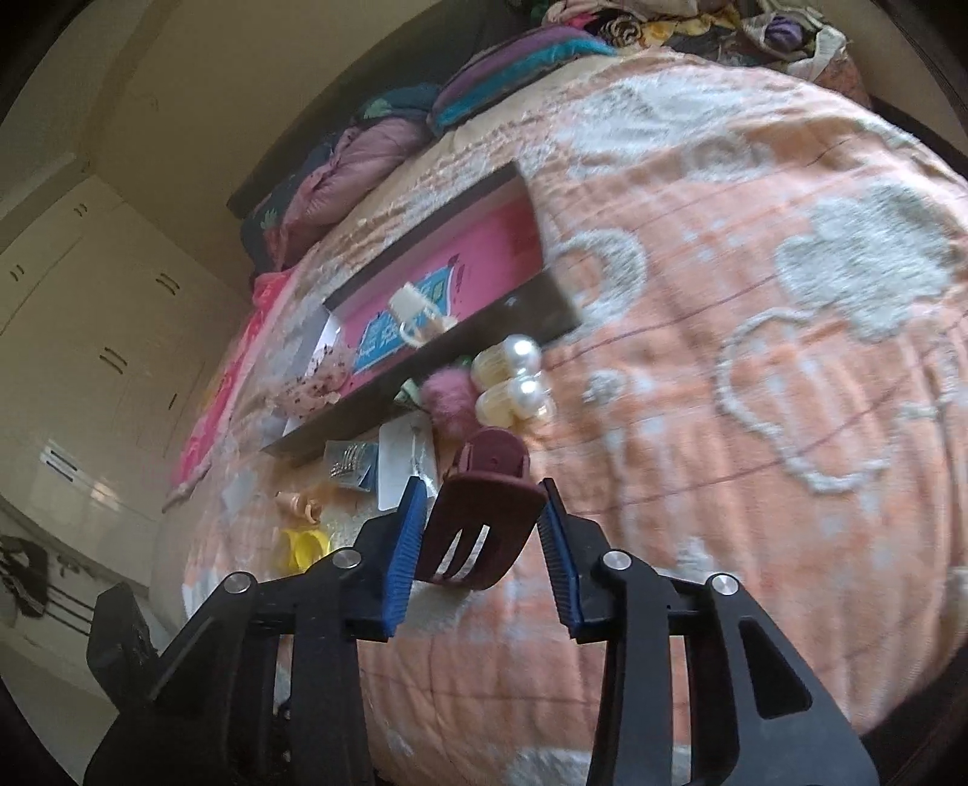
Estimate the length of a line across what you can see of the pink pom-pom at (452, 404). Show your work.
Physical size ≈ 2.9 cm
Edge pixels: (429, 414), (479, 394)
Size in the image = √((479 - 429)² + (414 - 394)²) = 54 px
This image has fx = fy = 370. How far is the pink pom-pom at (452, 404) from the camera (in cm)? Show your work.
Distance from the camera = focal length × physical size / size in the image = 370 × 2.9 / 54 = 19.9 cm
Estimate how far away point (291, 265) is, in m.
1.309
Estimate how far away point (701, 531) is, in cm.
11.0
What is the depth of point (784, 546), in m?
0.087
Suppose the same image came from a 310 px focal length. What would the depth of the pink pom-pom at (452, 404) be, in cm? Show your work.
Distance from the camera = focal length × physical size / size in the image = 310 × 2.9 / 54 = 16.6 cm
